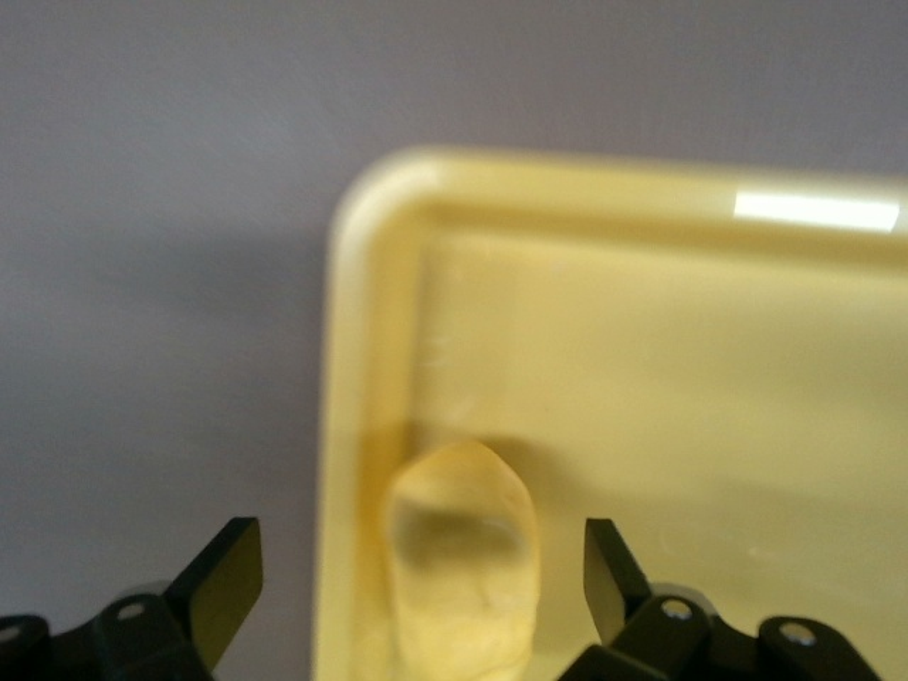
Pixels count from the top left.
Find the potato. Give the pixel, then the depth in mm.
<460, 555>, 201 millimeters
